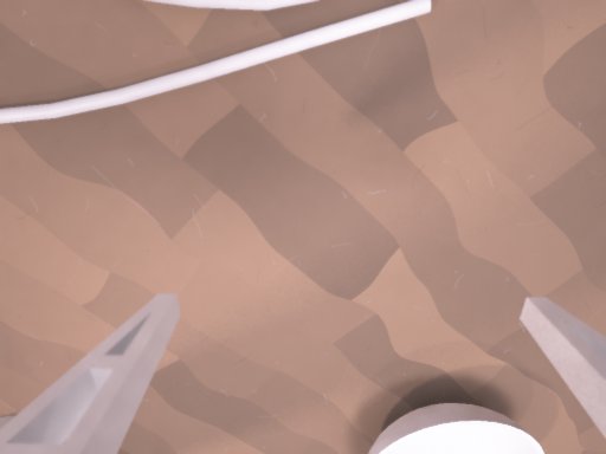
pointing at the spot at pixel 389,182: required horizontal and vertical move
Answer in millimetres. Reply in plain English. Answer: Needs 27 mm to the right and 5 mm up to point at the spot at pixel 389,182.
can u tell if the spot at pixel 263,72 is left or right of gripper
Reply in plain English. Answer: I'm going with left.
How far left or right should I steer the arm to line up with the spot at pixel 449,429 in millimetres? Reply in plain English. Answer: 85 mm to the right, approximately.
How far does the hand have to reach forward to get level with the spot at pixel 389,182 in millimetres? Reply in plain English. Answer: 86 mm from the fingertips.
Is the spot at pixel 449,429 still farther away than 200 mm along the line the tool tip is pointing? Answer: no
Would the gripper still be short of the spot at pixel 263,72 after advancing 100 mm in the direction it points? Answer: no
